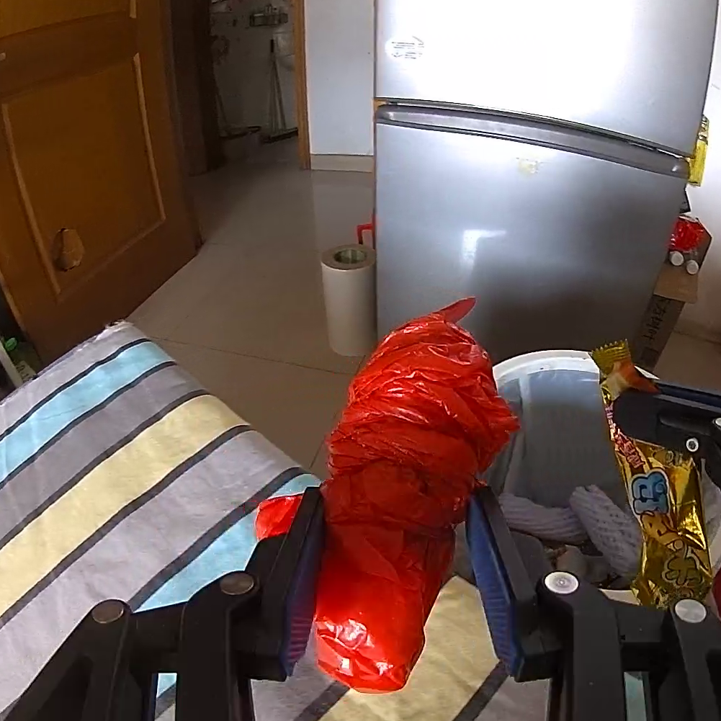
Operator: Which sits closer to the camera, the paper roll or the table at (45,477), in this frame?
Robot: the table
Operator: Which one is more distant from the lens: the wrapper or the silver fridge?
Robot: the silver fridge
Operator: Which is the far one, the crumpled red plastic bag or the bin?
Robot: the bin
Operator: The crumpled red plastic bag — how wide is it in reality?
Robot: around 1.5 inches
